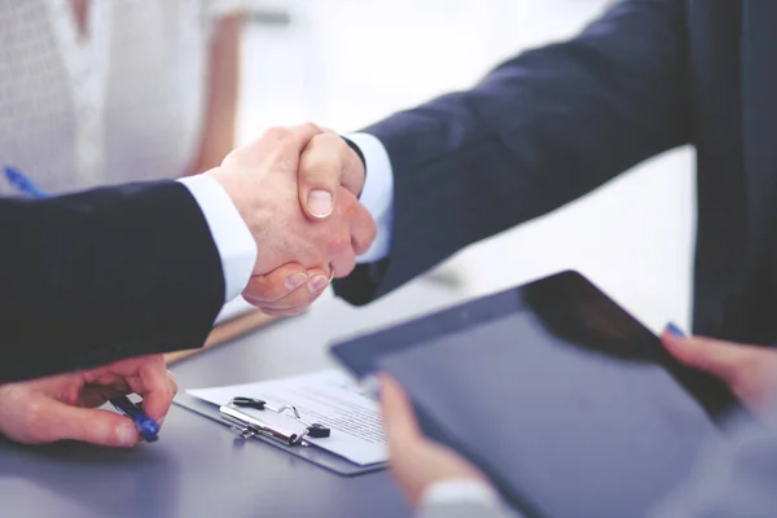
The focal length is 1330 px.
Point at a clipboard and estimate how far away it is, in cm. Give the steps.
Location: (275, 437)
Opposite edges: (176, 395), (378, 470)
Span in the image = sqrt((378 - 176)^2 + (470 - 395)^2) = 215 px
Real span ≈ 19.7 cm
Distance from the camera = focal length * real span / span in the image = 1330 * 19.7 / 215 = 121.9 cm
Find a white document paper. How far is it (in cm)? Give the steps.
Location: (319, 408)
Opposite edges: (189, 390), (381, 431)
Span in the image = sqrt((381 - 189)^2 + (431 - 390)^2) = 196 px
Real span ≈ 19.1 cm
Distance from the camera = focal length * real span / span in the image = 1330 * 19.1 / 196 = 129.6 cm
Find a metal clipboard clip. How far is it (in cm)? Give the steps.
Location: (266, 429)
Opposite edges: (219, 409), (326, 437)
Span in the image = sqrt((326 - 219)^2 + (437 - 409)^2) = 111 px
Real span ≈ 10.3 cm
Distance from the camera = focal length * real span / span in the image = 1330 * 10.3 / 111 = 123.4 cm
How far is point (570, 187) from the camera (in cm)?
164.1
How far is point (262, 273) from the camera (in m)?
1.415
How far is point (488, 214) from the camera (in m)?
1.559
